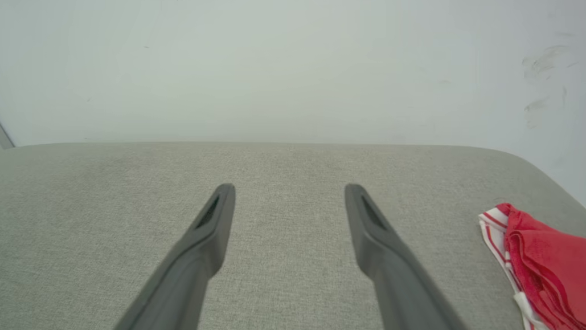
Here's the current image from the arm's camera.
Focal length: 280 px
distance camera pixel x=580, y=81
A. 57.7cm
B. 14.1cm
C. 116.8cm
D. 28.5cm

A. 57.7cm

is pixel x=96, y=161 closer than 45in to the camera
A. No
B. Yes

B. Yes

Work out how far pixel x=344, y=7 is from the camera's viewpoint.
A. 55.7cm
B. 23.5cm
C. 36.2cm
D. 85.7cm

A. 55.7cm

